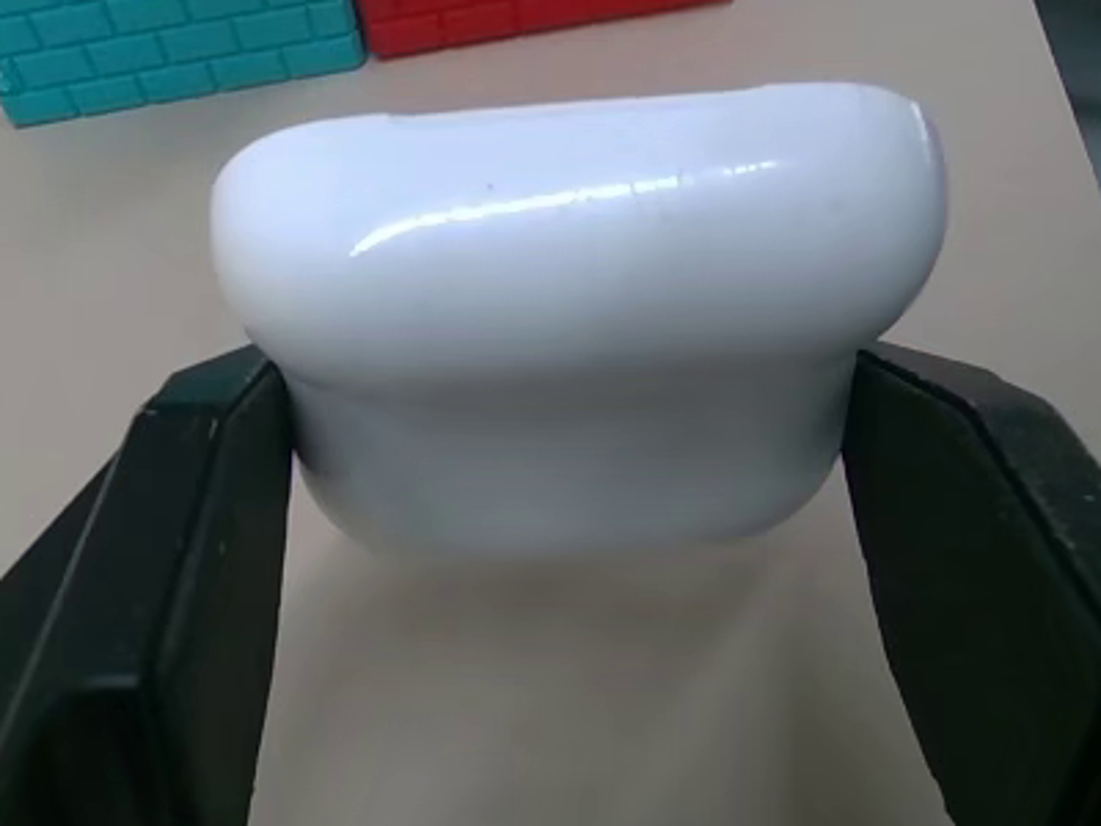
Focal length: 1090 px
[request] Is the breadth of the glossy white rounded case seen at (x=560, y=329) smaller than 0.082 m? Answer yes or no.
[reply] Yes.
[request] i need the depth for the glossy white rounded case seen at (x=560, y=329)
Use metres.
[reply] Estimated at 0.077 m.
